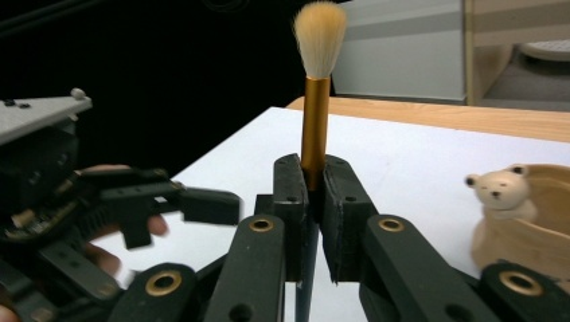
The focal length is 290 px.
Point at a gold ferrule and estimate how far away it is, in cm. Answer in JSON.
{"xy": [317, 86], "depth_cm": 8.8}
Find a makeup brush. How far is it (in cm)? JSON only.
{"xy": [319, 26], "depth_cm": 7.9}
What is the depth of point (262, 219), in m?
0.07
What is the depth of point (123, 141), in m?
1.13
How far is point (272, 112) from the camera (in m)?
0.66
